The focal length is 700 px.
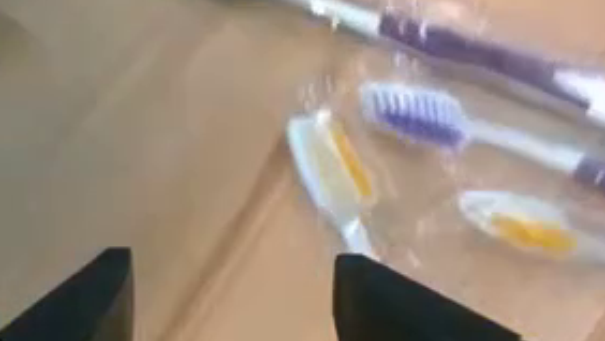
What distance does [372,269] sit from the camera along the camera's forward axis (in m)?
0.102

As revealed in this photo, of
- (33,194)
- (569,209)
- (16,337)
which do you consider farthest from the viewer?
(569,209)

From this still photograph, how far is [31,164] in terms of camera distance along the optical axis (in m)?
0.196

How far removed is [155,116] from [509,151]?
10.3cm

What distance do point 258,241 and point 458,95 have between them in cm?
7.2

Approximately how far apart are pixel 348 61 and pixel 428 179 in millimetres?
41

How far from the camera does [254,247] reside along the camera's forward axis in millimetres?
204

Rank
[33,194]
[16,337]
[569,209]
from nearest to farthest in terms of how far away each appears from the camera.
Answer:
1. [16,337]
2. [33,194]
3. [569,209]

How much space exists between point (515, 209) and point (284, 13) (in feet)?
0.287

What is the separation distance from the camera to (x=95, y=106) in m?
0.200

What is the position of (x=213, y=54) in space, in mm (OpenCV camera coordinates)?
(-27, -34, 206)

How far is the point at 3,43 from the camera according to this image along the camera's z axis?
19.7 cm

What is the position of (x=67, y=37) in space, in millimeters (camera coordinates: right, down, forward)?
(-70, -40, 200)

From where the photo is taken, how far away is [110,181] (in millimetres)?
199

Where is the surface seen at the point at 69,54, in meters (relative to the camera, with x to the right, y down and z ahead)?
(-0.070, -0.035, 0.200)

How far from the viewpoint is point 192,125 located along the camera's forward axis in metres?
0.204

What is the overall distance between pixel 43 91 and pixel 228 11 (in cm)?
6.0

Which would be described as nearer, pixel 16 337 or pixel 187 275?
pixel 16 337

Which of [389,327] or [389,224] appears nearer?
[389,327]

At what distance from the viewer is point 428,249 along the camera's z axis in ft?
0.692

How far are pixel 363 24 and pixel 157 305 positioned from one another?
0.102 metres

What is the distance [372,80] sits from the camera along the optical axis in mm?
212
